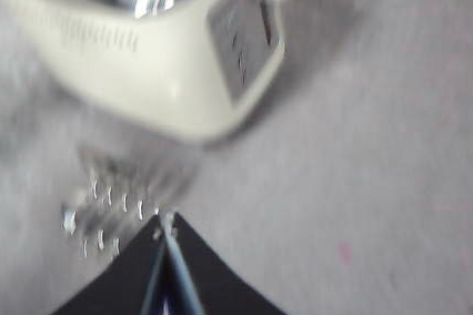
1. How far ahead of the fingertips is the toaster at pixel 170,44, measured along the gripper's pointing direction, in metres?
0.255 m
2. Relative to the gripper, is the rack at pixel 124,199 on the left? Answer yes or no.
yes
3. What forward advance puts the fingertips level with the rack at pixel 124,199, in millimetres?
311 mm
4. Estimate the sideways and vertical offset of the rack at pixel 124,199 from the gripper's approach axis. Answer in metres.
left by 0.040 m and down by 0.159 m
